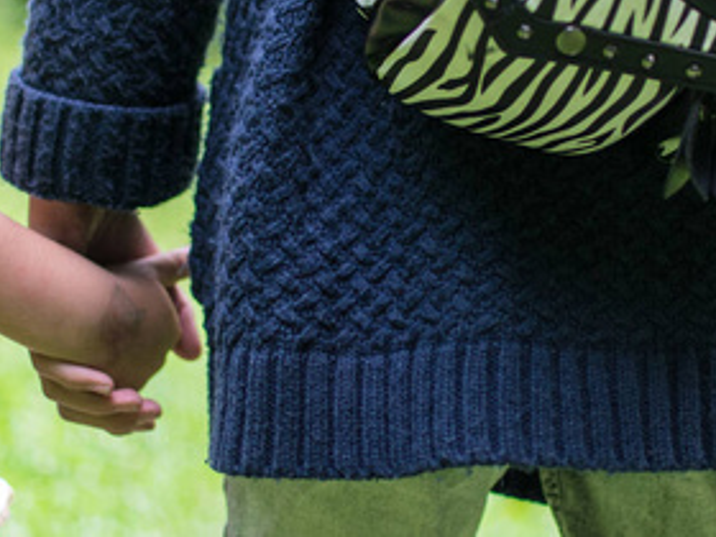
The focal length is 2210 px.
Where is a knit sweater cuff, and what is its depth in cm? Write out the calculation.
Pixel: (98, 149)
Edges: (1, 139), (195, 157)
Size in the image = sqrt((195 - 1)**2 + (157 - 139)**2) = 195 px
Physical size ~ 11.2 cm
Distance = focal length * physical size / size in the image = 2210 * 11.2 / 195 = 126.9 cm
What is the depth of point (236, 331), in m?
1.13
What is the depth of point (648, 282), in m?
1.13
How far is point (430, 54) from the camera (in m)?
1.07
